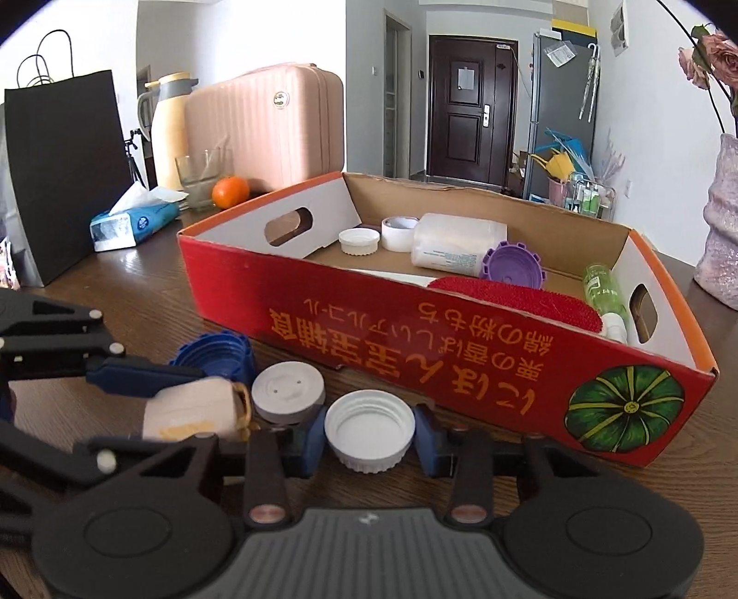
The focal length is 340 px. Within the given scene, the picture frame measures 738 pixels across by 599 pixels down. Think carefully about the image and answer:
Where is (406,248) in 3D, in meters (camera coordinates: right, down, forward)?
(0.036, -0.085, 0.337)

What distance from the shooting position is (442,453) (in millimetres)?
93

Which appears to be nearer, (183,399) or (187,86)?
(183,399)

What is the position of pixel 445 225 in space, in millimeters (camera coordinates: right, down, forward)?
(69, -99, 302)

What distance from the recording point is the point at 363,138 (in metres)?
2.801

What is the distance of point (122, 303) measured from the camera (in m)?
0.278

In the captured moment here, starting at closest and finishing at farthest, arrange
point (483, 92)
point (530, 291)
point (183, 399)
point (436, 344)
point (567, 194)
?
point (183, 399)
point (436, 344)
point (530, 291)
point (567, 194)
point (483, 92)

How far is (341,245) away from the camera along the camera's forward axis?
36.0 centimetres

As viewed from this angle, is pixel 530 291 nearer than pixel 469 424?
No

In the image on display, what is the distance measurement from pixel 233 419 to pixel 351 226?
0.988 ft

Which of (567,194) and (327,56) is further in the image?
(327,56)

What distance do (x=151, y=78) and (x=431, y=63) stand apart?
3.695 meters

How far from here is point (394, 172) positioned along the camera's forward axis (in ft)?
12.445

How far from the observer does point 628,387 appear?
0.381 feet

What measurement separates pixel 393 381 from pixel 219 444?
0.113 metres

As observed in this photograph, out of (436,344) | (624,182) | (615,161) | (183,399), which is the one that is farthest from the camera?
(615,161)

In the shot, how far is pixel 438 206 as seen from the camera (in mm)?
338

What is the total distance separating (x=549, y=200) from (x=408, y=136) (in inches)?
82.68

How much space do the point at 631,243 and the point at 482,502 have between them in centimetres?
31.3

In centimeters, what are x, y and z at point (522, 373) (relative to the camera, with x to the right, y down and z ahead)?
(6.7, 1.8, 14.1)

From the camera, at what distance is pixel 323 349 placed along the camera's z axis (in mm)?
198

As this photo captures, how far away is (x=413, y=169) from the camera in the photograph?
4223 mm

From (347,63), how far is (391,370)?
295.1 cm
